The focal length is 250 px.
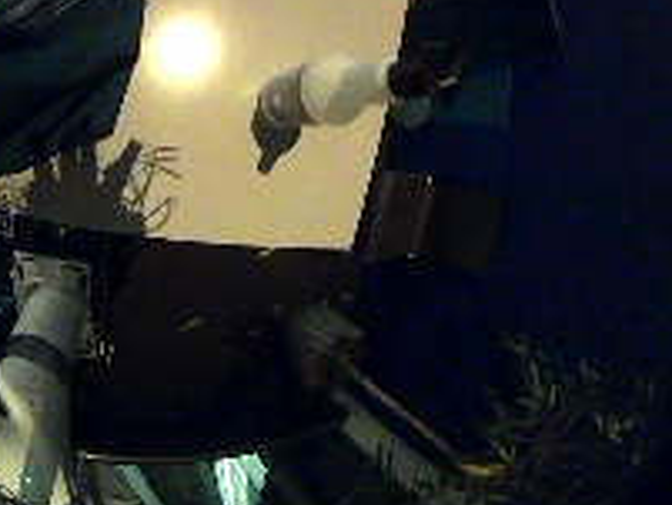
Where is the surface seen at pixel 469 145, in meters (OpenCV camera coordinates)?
(0.785, -0.566, 1.276)

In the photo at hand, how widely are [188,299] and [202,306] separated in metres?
0.091

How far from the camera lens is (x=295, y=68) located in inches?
9.19

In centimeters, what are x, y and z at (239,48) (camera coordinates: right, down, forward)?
(-13.0, -27.2, 25.3)

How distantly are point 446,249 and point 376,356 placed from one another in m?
1.186

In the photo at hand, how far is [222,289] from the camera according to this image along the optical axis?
1.316 metres

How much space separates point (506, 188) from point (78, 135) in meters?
1.596

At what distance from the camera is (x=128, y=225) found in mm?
263

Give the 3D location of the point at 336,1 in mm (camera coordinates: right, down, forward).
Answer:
(14, -430, 302)

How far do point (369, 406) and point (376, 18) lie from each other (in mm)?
3028

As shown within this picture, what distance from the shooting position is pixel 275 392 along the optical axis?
1864mm

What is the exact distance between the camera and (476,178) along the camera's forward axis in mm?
1300

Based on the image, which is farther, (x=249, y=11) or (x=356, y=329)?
(x=356, y=329)

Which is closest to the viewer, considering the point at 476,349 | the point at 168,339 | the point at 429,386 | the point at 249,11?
the point at 249,11

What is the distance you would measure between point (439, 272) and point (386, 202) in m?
0.797

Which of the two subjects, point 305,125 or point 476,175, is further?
point 476,175

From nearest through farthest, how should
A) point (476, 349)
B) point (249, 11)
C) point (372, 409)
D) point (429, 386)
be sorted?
point (249, 11), point (476, 349), point (429, 386), point (372, 409)

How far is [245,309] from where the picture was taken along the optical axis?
146.6 centimetres

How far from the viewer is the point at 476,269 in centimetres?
125.8

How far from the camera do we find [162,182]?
26.9 cm

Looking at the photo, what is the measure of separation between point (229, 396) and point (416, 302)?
58.60 inches

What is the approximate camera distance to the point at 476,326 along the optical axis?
1489 millimetres

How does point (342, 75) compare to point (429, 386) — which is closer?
point (342, 75)
